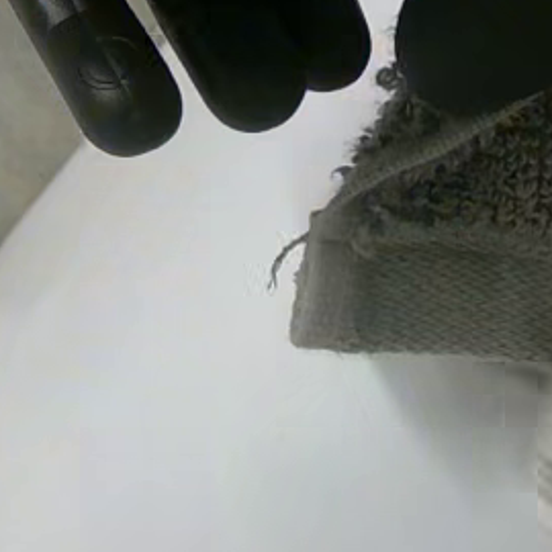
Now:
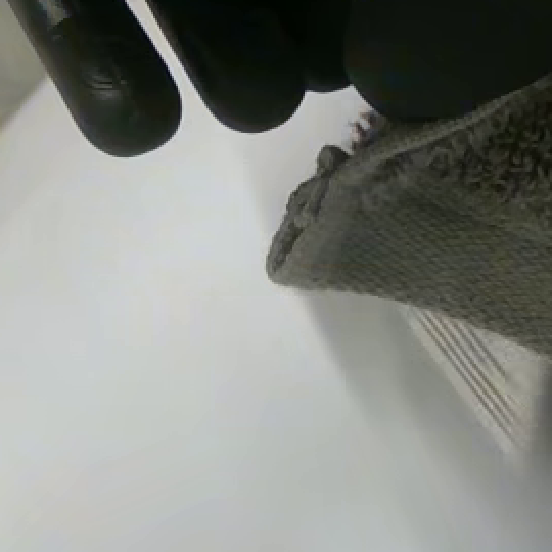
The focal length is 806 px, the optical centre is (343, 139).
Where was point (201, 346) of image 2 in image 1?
[220, 439]
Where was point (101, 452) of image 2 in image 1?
[127, 546]
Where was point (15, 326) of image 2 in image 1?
[48, 409]
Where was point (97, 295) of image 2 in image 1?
[123, 381]
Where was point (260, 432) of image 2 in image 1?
[275, 532]
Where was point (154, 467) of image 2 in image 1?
out of view
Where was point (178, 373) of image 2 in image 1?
[199, 466]
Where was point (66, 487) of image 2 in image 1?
out of view
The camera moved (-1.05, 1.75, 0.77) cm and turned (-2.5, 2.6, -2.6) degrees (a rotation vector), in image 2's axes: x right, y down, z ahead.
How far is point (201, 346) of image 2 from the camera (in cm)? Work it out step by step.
In image 1: (220, 439)
Lens distortion: small
With the camera's turn undone = (220, 439) rotated by (2.5, -2.6, 2.6) degrees = (172, 395)
Parallax in y = 395 - 346 = 49 px
Pixels from centre = 395 - 139 = 256 px
Depth = (focal length × move down - pixels from centre × move ahead) / parallax = (806 × 1.75 - 256 × 0.77) / 49 = (1410.5 - 197.12) / 49 = 1213.38 / 49 = 24.8 cm
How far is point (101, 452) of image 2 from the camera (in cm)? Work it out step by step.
In image 1: (127, 546)
Lens distortion: small
With the camera's turn undone = (127, 546) rotated by (2.5, -2.6, 2.6) degrees = (75, 497)
Parallax in y = 497 - 452 = 45 px
Pixels from centre = 497 - 139 = 358 px
Depth = (focal length × move down - pixels from centre × move ahead) / parallax = (806 × 1.75 - 358 × 0.77) / 45 = (1410.5 - 275.66) / 45 = 1134.84 / 45 = 25.2 cm
